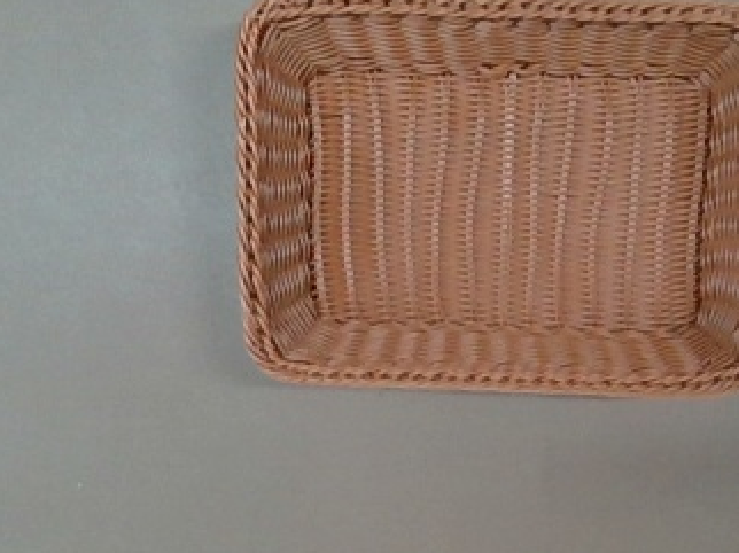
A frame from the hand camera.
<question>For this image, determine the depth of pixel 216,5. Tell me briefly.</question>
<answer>About 64.5 centimeters.</answer>
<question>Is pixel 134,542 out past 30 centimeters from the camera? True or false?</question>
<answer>True.</answer>
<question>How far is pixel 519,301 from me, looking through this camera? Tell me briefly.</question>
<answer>Looks like 63.0 centimeters.</answer>
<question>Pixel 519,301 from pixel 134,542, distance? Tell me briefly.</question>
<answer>34.0 centimeters</answer>
